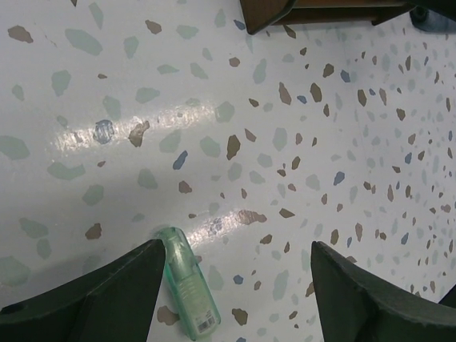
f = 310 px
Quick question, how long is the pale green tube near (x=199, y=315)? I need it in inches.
Around 3.3 inches.
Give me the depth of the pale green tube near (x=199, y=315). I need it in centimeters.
Around 22.3 centimeters.
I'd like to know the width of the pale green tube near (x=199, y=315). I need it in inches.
Around 0.9 inches.
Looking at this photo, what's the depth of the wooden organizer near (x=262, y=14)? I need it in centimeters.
Around 23.7 centimeters.
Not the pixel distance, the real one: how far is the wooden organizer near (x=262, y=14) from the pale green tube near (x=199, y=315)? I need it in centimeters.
Around 23.0 centimeters.
